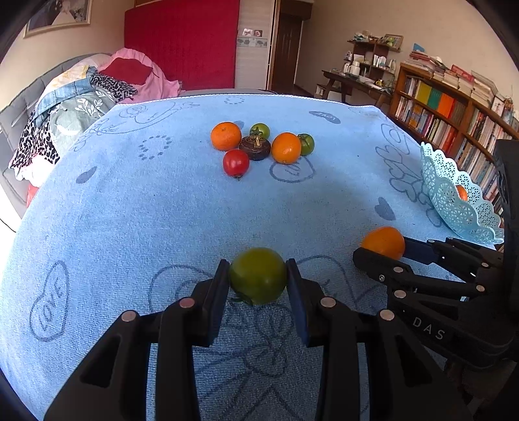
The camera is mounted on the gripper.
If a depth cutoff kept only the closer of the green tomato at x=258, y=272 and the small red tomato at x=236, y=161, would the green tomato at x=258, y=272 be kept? yes
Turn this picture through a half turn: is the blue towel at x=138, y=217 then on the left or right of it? right
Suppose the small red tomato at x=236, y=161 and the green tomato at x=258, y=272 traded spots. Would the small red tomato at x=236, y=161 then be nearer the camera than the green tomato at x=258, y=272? yes
